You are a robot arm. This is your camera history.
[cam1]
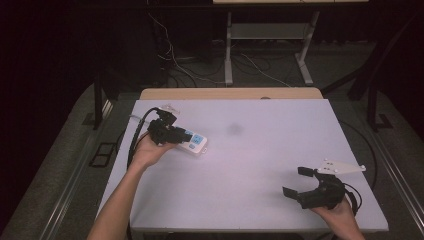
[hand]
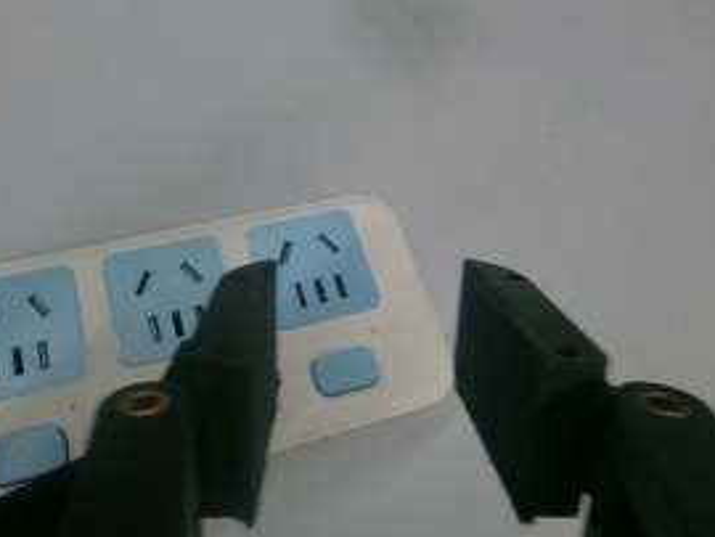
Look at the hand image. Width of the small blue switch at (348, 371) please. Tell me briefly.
roughly 1.2 centimeters
